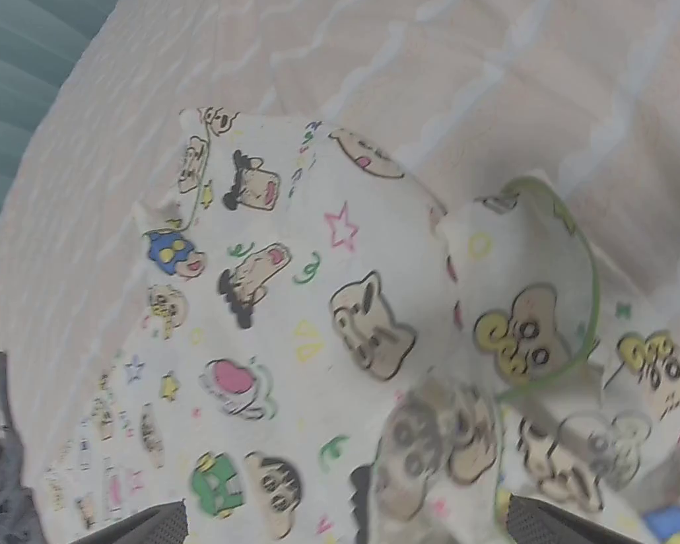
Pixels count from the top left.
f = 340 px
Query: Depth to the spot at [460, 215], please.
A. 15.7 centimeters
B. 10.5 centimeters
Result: A
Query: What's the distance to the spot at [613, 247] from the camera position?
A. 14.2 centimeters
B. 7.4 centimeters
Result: A
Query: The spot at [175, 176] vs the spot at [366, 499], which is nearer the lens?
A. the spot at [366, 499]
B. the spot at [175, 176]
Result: A
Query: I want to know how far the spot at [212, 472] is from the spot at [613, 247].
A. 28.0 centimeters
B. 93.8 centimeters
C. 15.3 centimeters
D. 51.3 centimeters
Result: A
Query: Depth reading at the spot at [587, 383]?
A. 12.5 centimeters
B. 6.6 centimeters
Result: A
